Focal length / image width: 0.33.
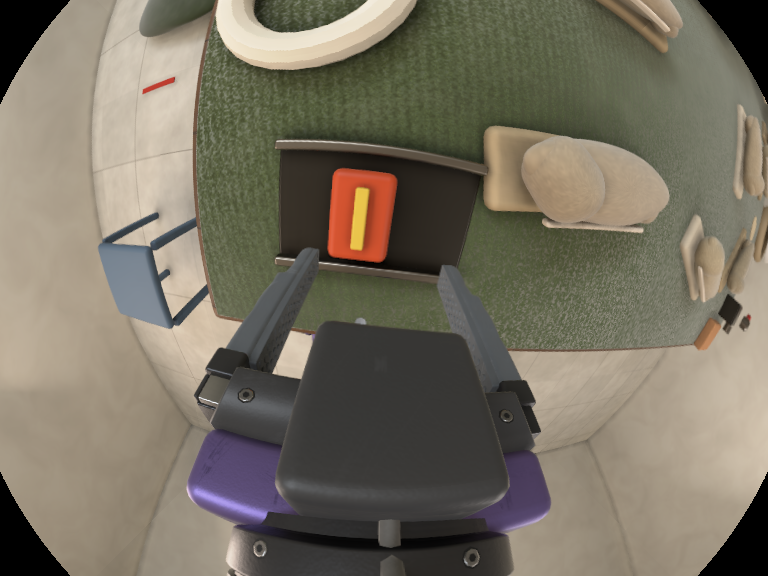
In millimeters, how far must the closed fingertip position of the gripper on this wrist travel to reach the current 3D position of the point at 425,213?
129

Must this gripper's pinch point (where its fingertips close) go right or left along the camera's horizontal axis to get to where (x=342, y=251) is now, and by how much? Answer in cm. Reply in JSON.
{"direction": "left", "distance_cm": 3.8}

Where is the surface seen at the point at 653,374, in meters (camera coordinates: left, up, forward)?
(-3.055, -0.980, 1.621)

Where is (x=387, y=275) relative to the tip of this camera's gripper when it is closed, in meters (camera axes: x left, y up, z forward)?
(-0.007, 0.001, 0.120)

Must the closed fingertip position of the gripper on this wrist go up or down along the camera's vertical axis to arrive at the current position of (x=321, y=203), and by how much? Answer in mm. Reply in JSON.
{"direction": "up", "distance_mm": 78}

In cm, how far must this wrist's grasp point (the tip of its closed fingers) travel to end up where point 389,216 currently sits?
8.6

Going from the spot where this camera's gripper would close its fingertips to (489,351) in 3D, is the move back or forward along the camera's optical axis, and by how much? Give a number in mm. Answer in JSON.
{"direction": "back", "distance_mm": 73}

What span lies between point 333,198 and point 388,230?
0.061 meters

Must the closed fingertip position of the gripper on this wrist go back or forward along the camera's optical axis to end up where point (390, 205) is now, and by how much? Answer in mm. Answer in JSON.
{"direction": "forward", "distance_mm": 60}

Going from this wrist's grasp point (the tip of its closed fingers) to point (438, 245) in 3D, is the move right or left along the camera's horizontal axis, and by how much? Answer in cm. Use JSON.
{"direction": "right", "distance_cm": 6.5}

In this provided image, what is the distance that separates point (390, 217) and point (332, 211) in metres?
0.055

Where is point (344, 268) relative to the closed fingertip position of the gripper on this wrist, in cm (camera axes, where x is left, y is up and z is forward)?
(4.1, 0.8, 11.5)

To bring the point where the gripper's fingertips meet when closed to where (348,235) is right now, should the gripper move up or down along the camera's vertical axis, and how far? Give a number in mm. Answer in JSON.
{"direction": "up", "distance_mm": 37}

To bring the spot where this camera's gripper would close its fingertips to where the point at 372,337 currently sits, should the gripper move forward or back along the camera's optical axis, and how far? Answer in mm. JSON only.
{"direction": "back", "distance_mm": 121}

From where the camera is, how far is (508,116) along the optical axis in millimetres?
209

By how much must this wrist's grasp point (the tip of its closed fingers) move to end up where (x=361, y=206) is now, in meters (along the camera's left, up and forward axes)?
(0.017, 0.060, 0.053)

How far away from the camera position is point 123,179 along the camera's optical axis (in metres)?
0.794

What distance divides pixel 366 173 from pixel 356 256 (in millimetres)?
82

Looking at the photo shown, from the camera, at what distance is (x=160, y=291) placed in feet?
2.228

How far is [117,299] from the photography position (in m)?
0.684
